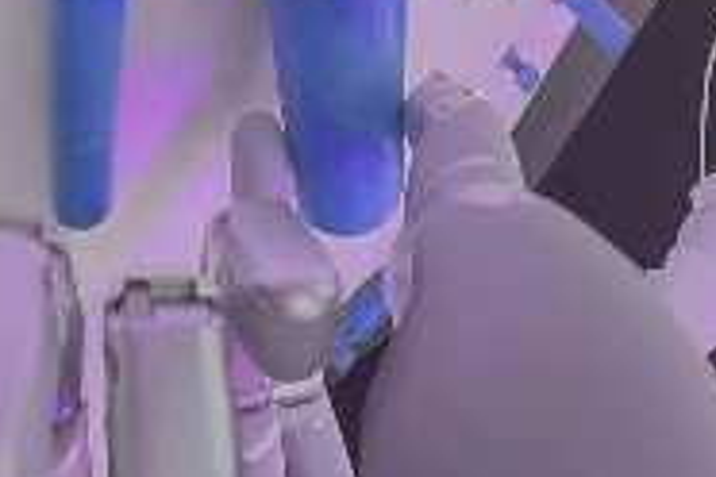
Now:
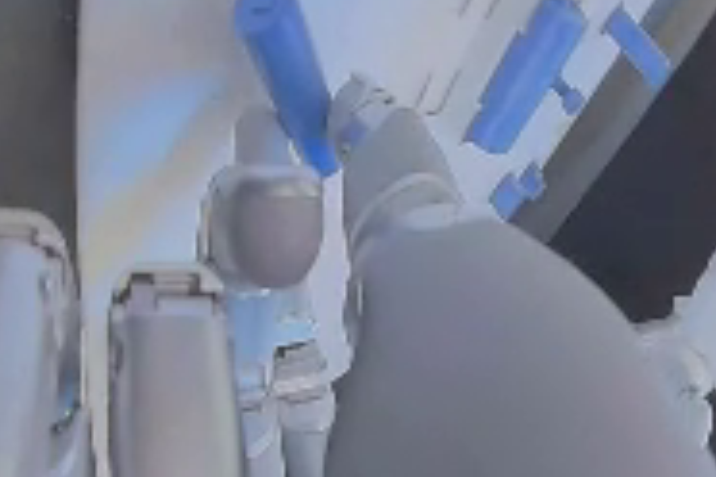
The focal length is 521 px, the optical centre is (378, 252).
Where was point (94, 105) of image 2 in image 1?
out of view
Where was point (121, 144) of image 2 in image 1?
[6, 170]
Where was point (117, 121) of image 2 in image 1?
out of view
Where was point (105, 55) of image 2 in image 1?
out of view
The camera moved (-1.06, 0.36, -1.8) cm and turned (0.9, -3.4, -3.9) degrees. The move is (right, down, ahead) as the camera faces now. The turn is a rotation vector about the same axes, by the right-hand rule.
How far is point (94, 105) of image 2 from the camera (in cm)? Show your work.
Match in image 1: out of view, so can't triangulate
Depth by eye: about 10.6 cm
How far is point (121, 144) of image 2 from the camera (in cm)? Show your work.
Match in image 1: (6, 170)
Lens distortion: too large to triangulate
Depth by eye: about 12.0 cm
